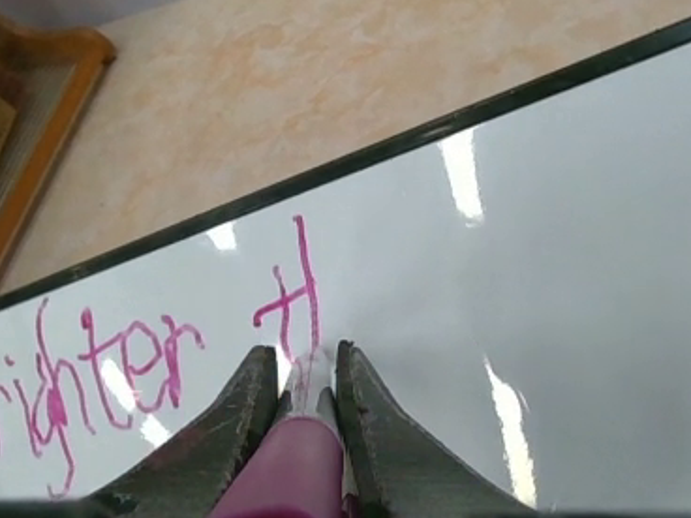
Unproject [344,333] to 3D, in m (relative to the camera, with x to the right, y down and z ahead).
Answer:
(0.000, 0.022, 0.216)

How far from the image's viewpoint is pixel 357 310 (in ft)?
0.700

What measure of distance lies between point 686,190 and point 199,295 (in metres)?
0.145

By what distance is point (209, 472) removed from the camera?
86 millimetres

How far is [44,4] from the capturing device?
0.769 m

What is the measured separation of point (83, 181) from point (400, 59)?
0.997 feet

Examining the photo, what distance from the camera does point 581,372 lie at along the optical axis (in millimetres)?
188

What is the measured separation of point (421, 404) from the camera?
20.7 centimetres

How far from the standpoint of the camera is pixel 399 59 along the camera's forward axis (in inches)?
20.11

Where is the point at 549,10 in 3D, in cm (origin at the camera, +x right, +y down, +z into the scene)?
(12.8, -15.6, 46.4)

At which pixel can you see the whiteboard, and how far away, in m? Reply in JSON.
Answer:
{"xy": [631, 293], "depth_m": 0.181}

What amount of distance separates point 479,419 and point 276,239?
0.079m

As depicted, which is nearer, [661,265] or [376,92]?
[661,265]

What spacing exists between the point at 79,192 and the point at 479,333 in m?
0.514

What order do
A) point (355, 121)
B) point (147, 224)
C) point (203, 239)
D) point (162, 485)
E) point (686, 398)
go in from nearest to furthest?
point (162, 485), point (686, 398), point (203, 239), point (355, 121), point (147, 224)

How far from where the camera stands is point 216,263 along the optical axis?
0.764 ft

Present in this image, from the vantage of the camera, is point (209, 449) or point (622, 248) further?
point (622, 248)

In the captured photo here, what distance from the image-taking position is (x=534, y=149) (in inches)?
7.38
